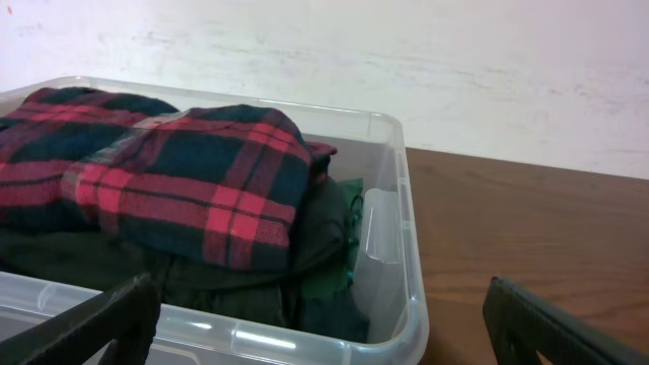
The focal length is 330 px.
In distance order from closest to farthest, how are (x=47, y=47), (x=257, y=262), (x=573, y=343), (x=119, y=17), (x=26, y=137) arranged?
(x=573, y=343)
(x=257, y=262)
(x=26, y=137)
(x=119, y=17)
(x=47, y=47)

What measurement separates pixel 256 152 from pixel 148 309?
0.134 m

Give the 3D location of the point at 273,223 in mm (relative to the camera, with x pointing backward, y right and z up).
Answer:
(-171, -25, -22)

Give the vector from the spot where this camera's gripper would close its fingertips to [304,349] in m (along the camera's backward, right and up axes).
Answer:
(-0.023, -0.006, -0.026)

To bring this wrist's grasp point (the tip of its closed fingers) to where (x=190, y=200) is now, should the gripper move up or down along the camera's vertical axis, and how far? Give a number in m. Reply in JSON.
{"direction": "up", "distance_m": 0.024}

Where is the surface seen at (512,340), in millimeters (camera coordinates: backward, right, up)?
(-83, 49, -41)

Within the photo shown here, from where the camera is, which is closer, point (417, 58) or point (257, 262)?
point (257, 262)

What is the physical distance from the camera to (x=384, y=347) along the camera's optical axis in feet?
0.398

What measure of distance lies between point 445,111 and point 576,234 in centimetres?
26.3

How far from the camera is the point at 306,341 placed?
0.119 metres

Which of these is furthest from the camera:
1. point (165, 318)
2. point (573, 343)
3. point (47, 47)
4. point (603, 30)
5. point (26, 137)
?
point (47, 47)

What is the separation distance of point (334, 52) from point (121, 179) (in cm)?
43.7

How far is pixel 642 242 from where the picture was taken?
413mm

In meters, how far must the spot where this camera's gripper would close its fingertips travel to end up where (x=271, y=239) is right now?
0.077

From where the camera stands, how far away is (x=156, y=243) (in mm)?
180

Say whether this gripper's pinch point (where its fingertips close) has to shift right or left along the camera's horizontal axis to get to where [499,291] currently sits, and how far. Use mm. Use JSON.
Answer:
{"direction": "right", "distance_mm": 48}

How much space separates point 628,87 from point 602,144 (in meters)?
0.094

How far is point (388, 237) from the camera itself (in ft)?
0.731

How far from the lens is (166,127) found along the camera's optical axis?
0.229 meters

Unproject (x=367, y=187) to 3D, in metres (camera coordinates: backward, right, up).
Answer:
(-0.365, 0.051, -0.007)

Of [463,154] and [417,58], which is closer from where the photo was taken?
[417,58]

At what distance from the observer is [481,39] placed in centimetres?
50.0

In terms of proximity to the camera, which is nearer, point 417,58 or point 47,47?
point 417,58

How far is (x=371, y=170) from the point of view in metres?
0.364

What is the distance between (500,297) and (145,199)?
17.1 centimetres

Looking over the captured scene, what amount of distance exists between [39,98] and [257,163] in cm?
20.3

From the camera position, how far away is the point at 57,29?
60.2 centimetres
